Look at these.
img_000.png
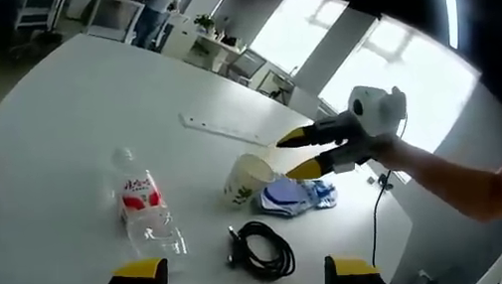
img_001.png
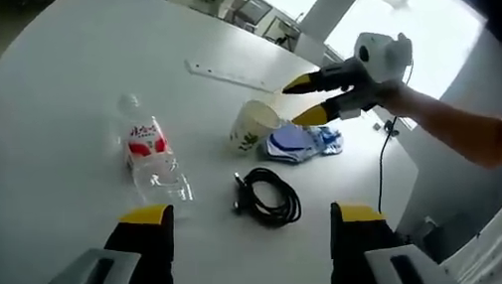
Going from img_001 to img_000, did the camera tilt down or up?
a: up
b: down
a

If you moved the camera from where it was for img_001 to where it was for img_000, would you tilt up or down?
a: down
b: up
b

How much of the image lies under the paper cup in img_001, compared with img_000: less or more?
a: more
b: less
a

